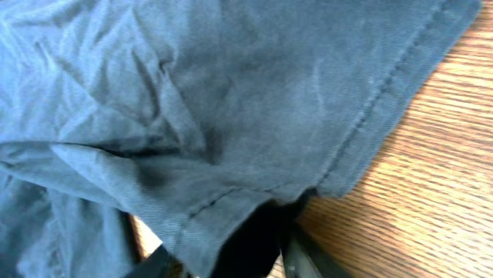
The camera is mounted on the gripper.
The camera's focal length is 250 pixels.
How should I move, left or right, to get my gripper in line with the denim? Left
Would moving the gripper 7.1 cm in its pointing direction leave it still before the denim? No
